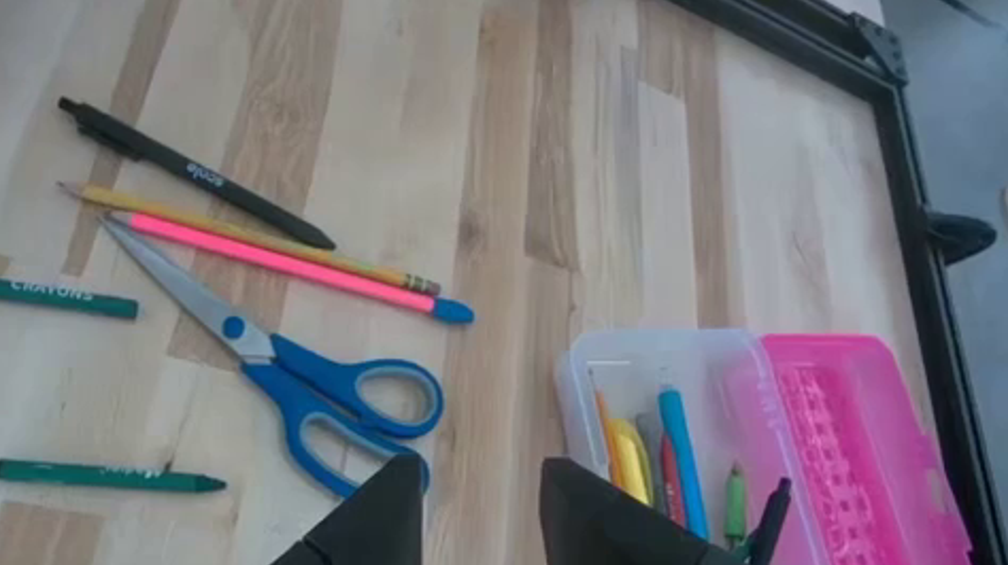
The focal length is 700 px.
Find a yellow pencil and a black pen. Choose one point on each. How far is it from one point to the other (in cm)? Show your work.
Yellow pencil: pixel (98, 196), depth: about 31.8 cm
Black pen: pixel (115, 134), depth: about 32.8 cm
Gap across the image: about 3.2 cm
Depth gap = 32.8 - 31.8 = 1.0 cm
Distance = sqrt(gap across the image^2 + depth gap^2) = sqrt(3.2^2 + 1.0^2) = 3.4 cm
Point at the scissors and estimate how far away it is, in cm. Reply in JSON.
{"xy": [311, 383], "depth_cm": 32.4}
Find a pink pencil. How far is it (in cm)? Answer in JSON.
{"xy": [447, 309], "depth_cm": 36.8}
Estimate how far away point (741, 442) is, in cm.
41.3
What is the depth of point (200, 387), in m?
0.31
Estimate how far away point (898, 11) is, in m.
2.73
